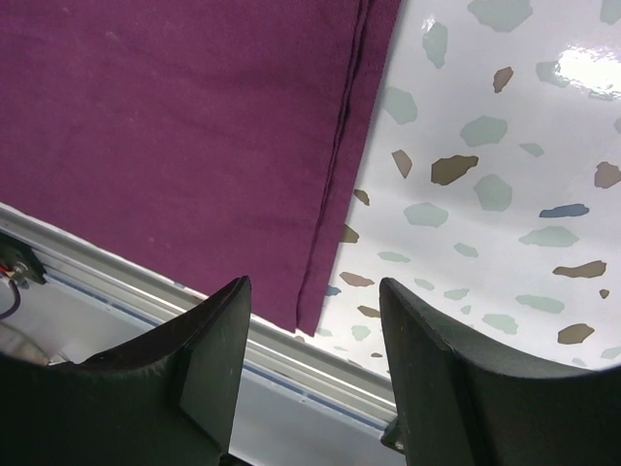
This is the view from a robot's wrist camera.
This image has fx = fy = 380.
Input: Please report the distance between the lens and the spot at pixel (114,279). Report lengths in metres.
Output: 0.370 m.
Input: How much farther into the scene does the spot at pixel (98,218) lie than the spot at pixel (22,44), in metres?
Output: 0.099 m.
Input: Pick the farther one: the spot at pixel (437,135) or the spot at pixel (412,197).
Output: The spot at pixel (412,197).
